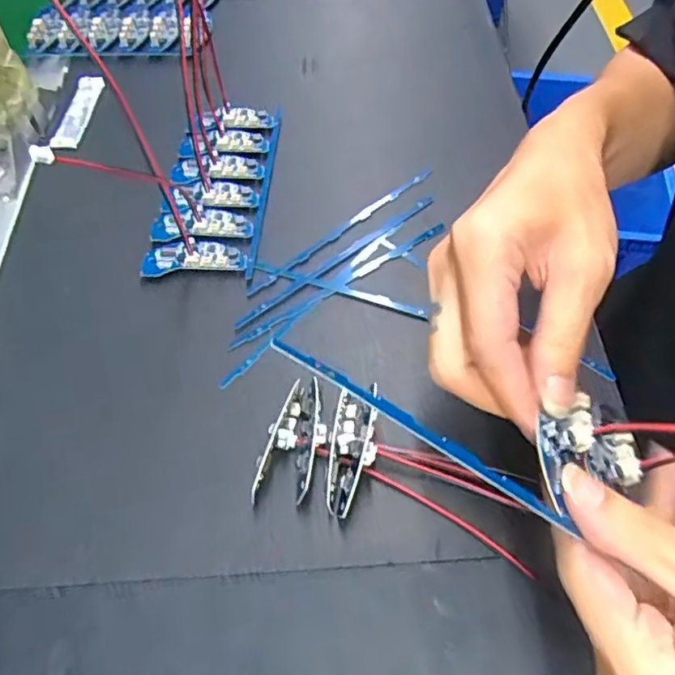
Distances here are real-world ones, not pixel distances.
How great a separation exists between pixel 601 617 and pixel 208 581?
17.2 centimetres

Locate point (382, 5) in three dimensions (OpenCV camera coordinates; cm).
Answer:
(4.2, -30.6, 51.1)

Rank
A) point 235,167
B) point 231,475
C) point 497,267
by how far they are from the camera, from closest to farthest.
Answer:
1. point 497,267
2. point 231,475
3. point 235,167

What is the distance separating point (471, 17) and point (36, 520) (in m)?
0.508

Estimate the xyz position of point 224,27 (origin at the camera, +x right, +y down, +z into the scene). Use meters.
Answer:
(-0.100, -0.277, 0.500)

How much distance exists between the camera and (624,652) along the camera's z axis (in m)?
0.185

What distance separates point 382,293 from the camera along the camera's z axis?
35.7cm

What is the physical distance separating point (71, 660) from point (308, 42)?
1.510ft

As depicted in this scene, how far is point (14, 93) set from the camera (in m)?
0.399

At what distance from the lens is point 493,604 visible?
27.6cm

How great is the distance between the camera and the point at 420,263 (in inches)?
14.53

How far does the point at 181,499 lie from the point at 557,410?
188 mm

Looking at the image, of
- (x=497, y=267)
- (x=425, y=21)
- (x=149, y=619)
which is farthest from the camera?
(x=425, y=21)

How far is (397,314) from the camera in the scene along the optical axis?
0.350m

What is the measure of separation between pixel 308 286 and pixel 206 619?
0.184 meters

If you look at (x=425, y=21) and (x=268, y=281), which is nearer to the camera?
(x=268, y=281)

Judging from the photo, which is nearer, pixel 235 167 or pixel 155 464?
pixel 155 464

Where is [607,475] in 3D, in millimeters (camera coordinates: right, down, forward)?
(103, 51, 227)

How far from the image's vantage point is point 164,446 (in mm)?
321

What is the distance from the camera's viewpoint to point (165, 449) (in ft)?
1.052

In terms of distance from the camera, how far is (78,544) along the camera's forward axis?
299 millimetres

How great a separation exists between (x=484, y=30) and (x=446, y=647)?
1.582 ft

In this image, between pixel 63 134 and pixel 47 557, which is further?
pixel 63 134
